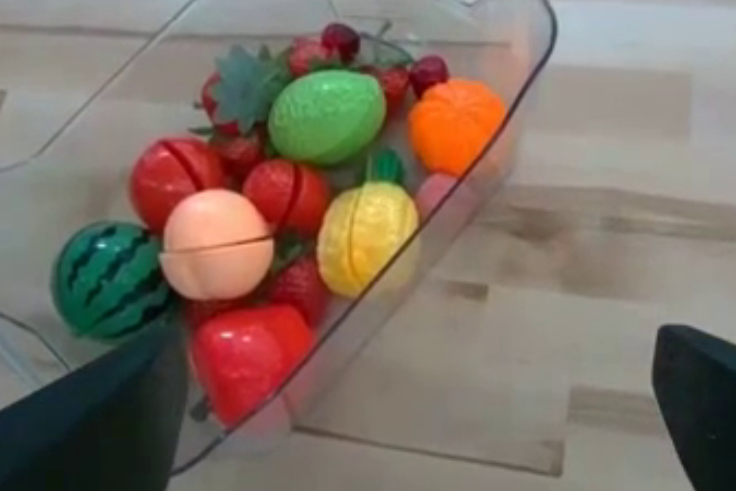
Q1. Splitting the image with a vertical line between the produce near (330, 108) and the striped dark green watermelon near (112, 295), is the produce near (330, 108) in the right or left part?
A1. right

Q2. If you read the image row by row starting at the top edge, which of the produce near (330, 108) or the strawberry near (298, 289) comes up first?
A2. the produce

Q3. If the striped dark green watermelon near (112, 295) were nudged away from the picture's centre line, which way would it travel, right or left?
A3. left

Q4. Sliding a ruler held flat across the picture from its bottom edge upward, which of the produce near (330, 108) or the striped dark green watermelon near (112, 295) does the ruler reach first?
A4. the striped dark green watermelon

